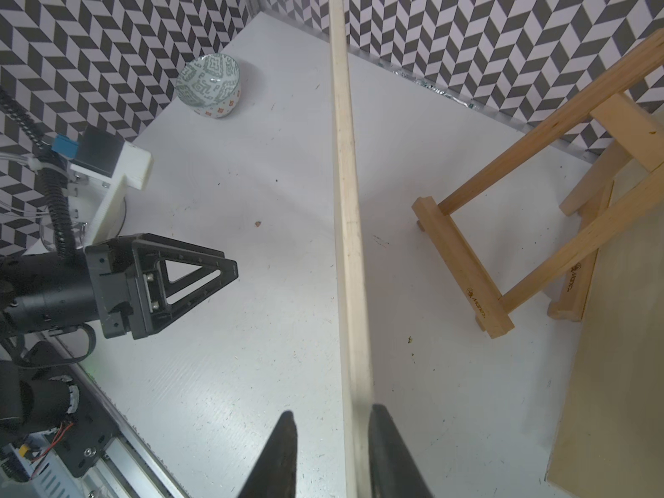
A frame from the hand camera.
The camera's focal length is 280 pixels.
Q: You're trying to reach the large pale board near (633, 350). Move left or right?
A: Right
Q: Does the TCP fall short of the large pale board after 4 inches along its heading? (yes/no)
A: Yes
